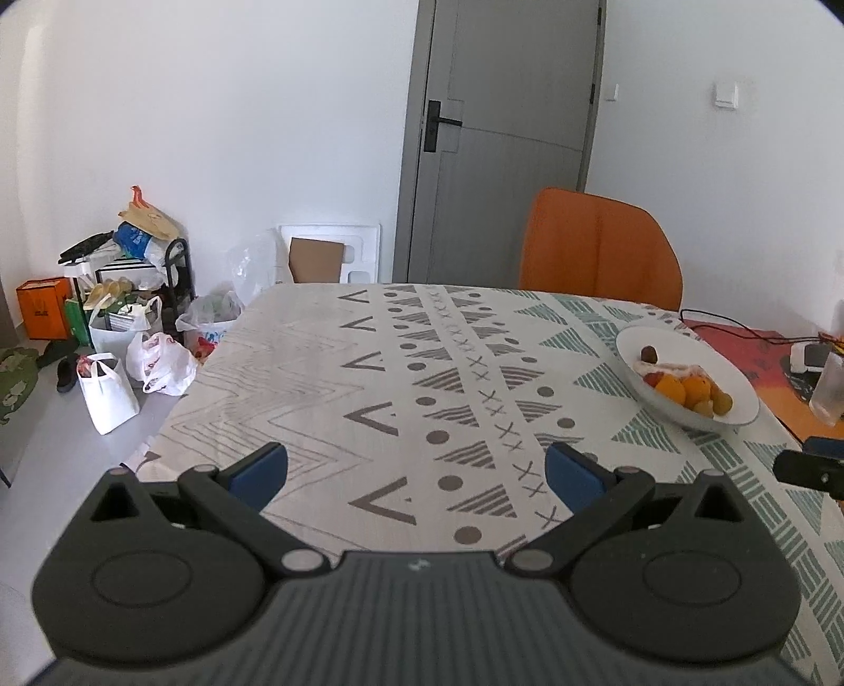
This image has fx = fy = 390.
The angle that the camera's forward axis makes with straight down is 60 deg.
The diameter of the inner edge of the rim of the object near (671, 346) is 19.2 centimeters.
